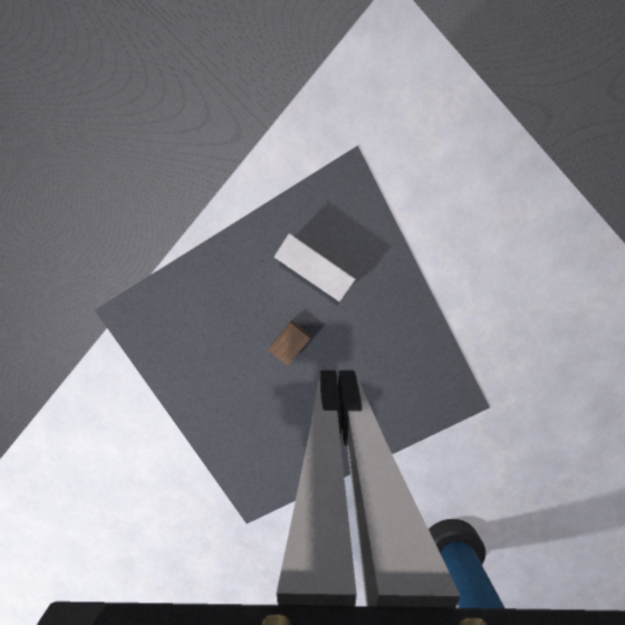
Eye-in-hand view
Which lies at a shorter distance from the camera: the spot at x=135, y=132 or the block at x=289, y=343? The block at x=289, y=343.
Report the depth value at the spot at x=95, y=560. I'd say 46.3 cm.
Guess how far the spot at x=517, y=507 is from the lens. About 42.4 cm from the camera.
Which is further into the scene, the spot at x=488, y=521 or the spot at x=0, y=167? The spot at x=0, y=167 lies farther out.
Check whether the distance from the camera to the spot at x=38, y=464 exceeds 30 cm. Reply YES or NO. YES
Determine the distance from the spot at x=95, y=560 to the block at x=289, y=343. Straight line: 52.7 cm.
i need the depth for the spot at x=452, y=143 Its depth is about 33.7 cm.
